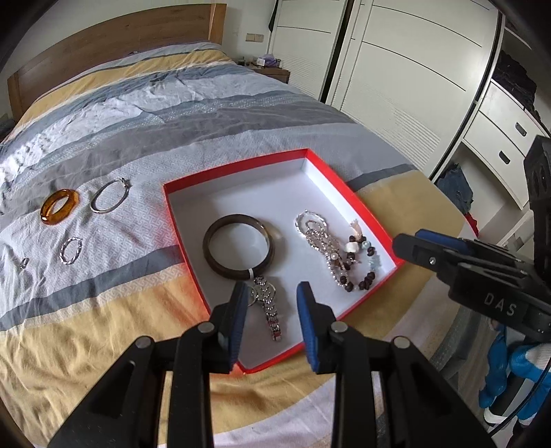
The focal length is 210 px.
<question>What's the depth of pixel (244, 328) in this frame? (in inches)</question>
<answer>6.8 in</answer>
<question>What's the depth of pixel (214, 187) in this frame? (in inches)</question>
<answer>9.9 in</answer>
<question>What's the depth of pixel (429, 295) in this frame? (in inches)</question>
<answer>8.4 in</answer>
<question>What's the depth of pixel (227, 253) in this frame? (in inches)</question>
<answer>8.5 in</answer>
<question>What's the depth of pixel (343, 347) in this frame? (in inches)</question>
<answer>2.6 in</answer>
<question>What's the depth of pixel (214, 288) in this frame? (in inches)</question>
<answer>7.5 in</answer>
